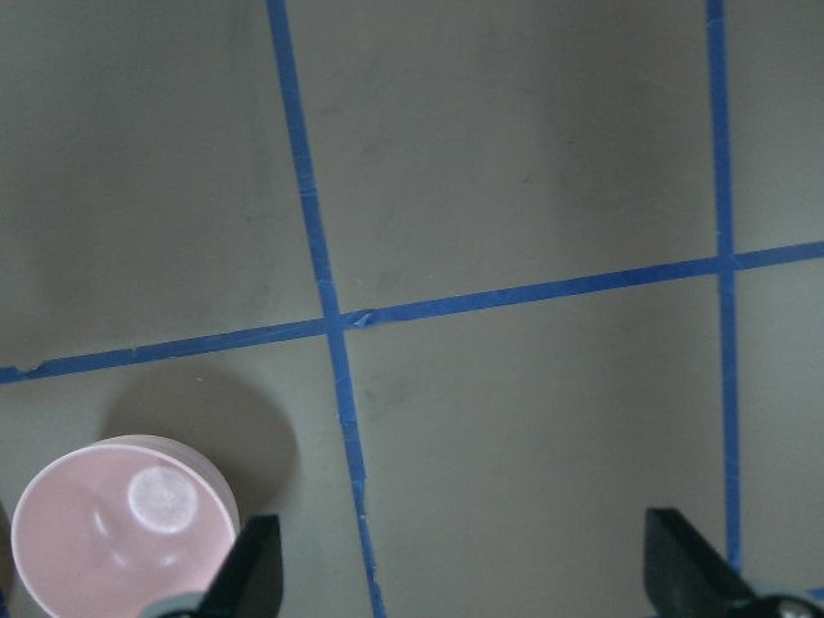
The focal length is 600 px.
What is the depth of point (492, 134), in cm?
33.4
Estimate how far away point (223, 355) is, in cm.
35.5
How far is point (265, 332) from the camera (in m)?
0.352
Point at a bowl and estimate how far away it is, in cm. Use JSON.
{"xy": [126, 524], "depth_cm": 37.7}
